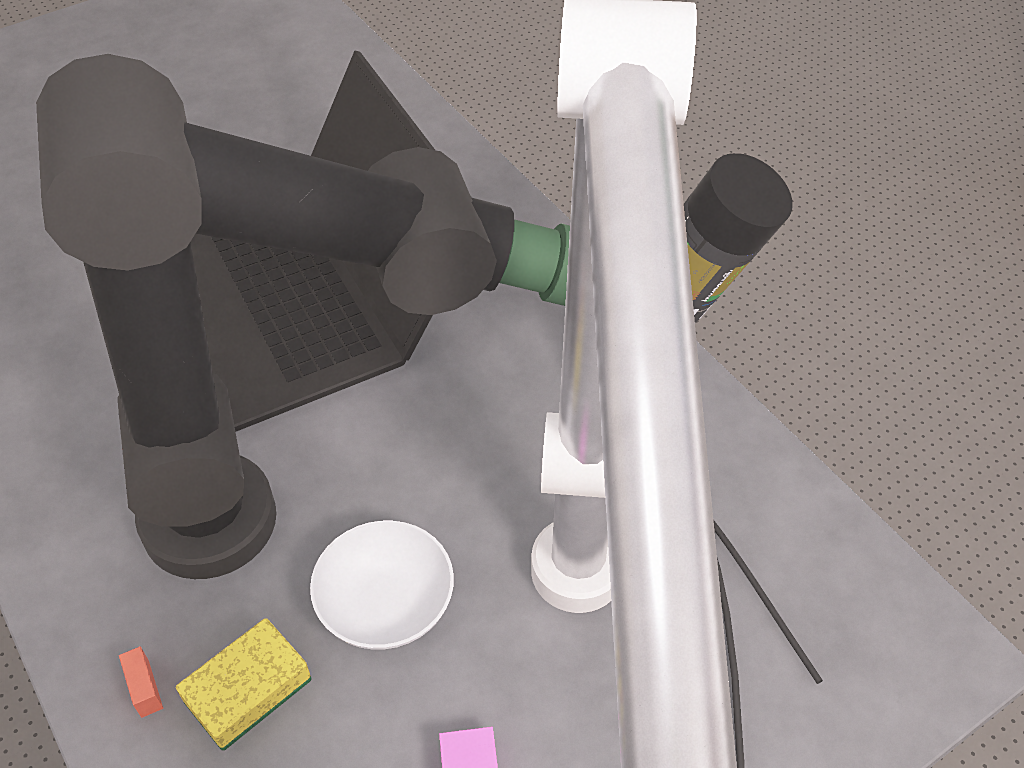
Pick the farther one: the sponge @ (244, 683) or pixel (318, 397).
pixel (318, 397)
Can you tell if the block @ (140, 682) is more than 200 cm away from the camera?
Nope.
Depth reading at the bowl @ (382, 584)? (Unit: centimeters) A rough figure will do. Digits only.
104
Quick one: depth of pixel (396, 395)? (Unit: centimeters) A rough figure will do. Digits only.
119
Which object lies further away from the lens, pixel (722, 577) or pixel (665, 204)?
pixel (722, 577)
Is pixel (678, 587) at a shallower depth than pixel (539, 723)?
Yep.
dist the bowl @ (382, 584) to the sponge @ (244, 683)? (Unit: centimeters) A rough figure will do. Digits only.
16
